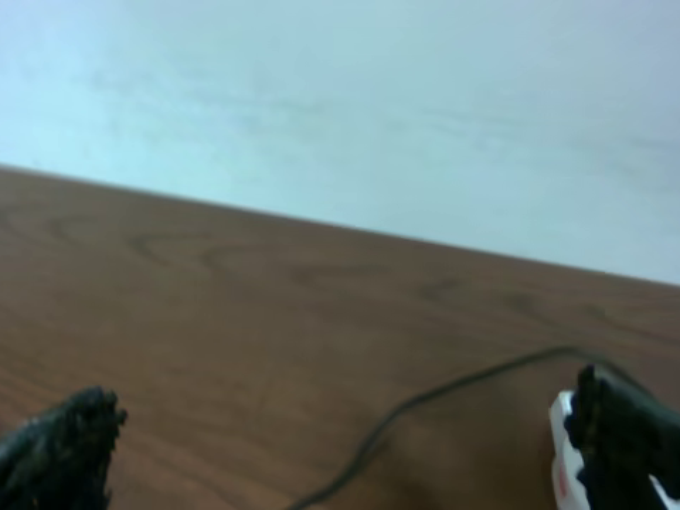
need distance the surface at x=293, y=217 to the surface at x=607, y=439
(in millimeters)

519 mm

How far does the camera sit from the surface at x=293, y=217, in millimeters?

586 mm

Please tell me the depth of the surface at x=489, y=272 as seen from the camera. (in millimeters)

516 mm

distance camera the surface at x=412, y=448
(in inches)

13.4 in

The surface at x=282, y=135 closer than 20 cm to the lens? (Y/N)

N

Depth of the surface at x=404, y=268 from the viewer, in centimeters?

51.5 cm

